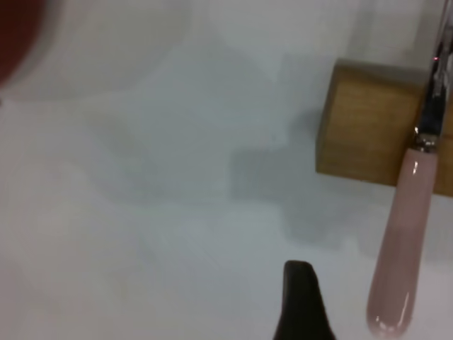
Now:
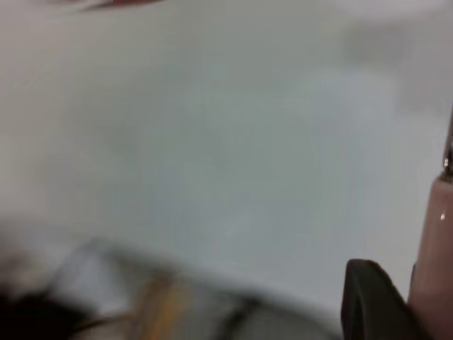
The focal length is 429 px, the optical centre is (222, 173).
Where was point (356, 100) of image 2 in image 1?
[142, 238]
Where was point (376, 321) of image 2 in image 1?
on the gripper
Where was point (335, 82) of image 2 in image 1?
[116, 217]
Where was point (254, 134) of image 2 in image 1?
[24, 268]
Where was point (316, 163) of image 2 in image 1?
[103, 305]
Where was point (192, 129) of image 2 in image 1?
out of view
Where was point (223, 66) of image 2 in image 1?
out of view
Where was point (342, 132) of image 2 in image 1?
[130, 272]
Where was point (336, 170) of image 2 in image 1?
[127, 315]
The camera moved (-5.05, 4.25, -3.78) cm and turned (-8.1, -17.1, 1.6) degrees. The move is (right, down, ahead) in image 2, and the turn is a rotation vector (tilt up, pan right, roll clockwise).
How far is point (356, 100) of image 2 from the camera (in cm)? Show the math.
In image 1: (142, 238)
Lens distortion: small
Without the rotation = (142, 238) rotated by (8.1, 17.1, -1.6) degrees = (272, 176)
Parallax in x = 272 − 356 = -84 px
Pixels from centre = 272 − 222 = 50 px
Depth = (focal length × move right − pixels from centre × move ahead) ÷ parallax = (429 × (-5.05) − 50 × (-3.78)) ÷ (-84) = (-2166.45 − (-189)) ÷ (-84) = -1977.45 ÷ (-84) = 23.5 cm
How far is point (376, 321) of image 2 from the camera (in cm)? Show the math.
In image 1: it moves with the camera, so can't triangulate
Depth by eye ≈ 9.0 cm
